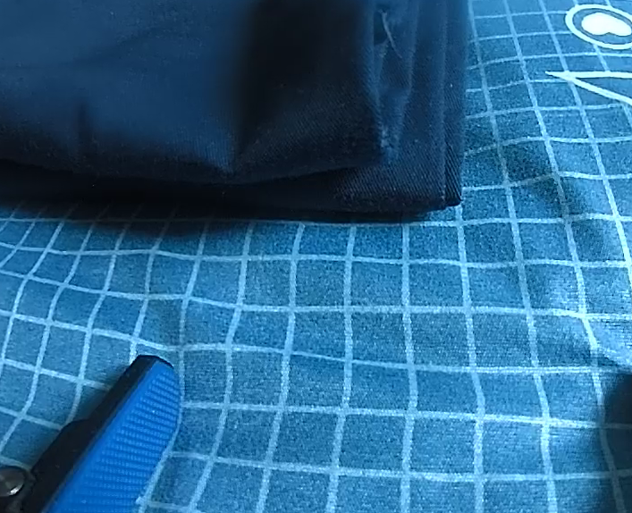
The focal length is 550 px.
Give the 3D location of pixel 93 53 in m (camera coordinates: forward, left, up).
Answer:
(0.147, 0.069, 0.058)

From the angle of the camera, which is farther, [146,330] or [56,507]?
[146,330]

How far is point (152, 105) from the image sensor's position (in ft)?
0.419

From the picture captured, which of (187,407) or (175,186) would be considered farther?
(175,186)

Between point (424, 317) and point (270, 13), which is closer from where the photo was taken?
point (424, 317)

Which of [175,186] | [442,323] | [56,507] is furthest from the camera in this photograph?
[175,186]

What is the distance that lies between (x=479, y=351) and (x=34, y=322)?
10.7 cm

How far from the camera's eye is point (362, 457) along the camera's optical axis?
3.74 inches

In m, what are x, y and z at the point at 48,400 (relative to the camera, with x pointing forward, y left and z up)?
(0.113, 0.062, -0.034)

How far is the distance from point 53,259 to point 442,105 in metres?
0.111

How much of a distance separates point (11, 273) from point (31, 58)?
68mm

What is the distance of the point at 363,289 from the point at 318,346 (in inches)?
0.62

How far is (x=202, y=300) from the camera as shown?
0.404ft

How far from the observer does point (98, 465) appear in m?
0.082

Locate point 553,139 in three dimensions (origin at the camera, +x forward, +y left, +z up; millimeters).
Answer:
(126, -59, 29)

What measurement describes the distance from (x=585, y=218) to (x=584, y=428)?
48 millimetres

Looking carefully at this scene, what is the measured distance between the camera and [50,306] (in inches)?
5.07

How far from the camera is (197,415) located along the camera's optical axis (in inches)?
4.23

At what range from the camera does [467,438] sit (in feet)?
0.303

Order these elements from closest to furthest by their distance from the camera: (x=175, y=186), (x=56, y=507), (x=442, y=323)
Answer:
(x=56, y=507) → (x=442, y=323) → (x=175, y=186)

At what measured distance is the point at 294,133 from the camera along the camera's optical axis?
11.2cm

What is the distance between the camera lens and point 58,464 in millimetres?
78
